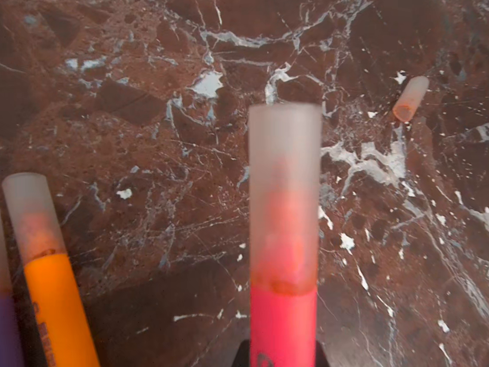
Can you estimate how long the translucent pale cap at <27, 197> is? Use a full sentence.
The longest measurement of the translucent pale cap at <27, 197> is around 1.4 inches.

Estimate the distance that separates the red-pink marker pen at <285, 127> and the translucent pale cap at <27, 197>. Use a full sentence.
The red-pink marker pen at <285, 127> and the translucent pale cap at <27, 197> are 5.2 inches apart.

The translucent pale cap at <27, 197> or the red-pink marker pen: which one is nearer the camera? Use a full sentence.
Depth-wise, of the translucent pale cap at <27, 197> and the red-pink marker pen, the nearer is the red-pink marker pen.

